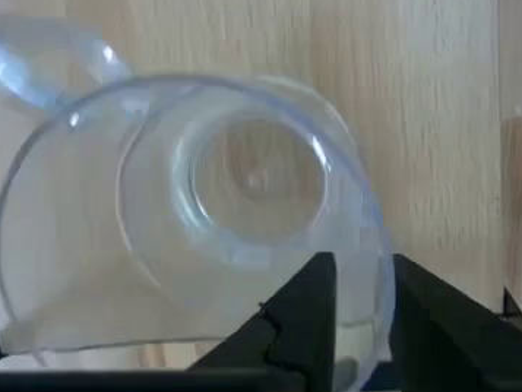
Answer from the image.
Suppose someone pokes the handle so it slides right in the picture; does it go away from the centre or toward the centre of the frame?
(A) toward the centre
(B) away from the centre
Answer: (A)
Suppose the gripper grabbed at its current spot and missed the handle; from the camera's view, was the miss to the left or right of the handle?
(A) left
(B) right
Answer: (B)
